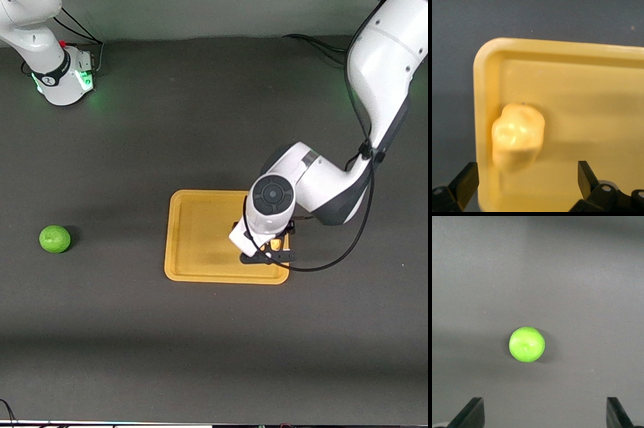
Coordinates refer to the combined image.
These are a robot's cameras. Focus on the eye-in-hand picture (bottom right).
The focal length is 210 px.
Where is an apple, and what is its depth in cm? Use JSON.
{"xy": [527, 344], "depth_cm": 42.3}
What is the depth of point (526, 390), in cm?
51.5
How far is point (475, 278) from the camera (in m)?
0.468
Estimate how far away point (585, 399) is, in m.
0.518
